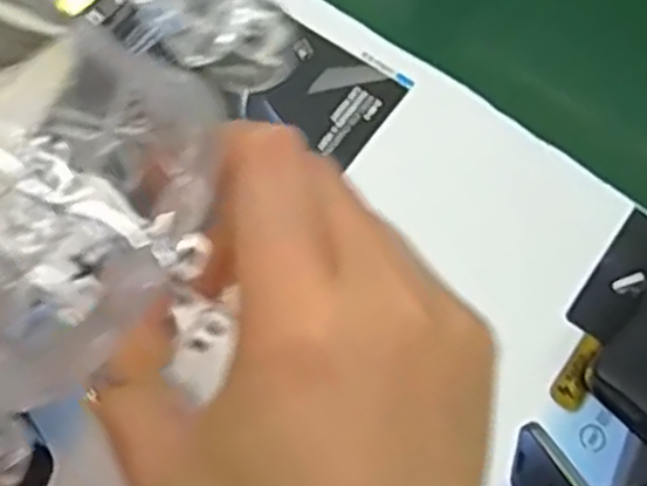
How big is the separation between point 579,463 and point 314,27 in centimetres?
27.4

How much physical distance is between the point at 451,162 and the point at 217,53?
31.3cm

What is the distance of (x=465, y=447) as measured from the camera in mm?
201

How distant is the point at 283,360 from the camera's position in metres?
0.174

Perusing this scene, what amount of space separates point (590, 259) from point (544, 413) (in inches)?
3.47

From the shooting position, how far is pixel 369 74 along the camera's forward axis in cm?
48.8

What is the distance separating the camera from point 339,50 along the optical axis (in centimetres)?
49.1

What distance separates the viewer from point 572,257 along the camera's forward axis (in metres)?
0.458

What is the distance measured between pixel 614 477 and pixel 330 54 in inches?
10.68

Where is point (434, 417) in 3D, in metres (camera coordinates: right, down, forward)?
(0.025, 0.039, 0.192)

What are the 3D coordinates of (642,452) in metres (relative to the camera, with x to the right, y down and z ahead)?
(0.158, 0.103, 0.424)

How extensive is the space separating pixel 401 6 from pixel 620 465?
646mm

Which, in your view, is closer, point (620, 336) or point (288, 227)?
point (288, 227)

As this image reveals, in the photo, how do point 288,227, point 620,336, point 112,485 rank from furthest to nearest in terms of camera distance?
1. point 620,336
2. point 112,485
3. point 288,227

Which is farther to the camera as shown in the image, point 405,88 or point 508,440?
point 405,88

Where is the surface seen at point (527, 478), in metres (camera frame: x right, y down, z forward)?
(0.099, 0.114, 0.415)

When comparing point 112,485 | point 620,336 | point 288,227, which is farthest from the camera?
point 620,336

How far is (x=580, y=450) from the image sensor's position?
1.383 feet

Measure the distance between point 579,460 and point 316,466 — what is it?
28.0cm

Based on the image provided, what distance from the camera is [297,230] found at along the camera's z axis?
0.181 meters

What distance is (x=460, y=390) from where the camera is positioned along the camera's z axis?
200mm

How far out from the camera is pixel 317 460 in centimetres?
17.7

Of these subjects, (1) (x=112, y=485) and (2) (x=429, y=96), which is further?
(2) (x=429, y=96)
